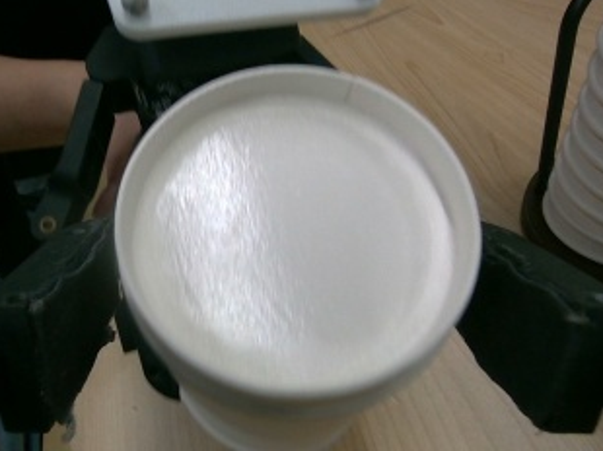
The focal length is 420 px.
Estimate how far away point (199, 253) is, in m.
0.083
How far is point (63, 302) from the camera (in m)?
0.069
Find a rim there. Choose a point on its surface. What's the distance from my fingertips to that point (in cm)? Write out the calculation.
Where the fingertips would meet: pixel (277, 242), depth ≈ 11.2 cm
Rim there: pixel (300, 238), depth ≈ 8.4 cm
Forward = object depth - fingertip depth = 8.4 - 11.2 = -2.8 cm
Right of the fingertips ≈ 0.2 cm
Down from the fingertips ≈ -0.2 cm
Straight-line distance = √(forward² + right² + down²) = √((-2.8)² + 0.2² + (-0.2)²) = 2.8 cm
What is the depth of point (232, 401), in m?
0.076
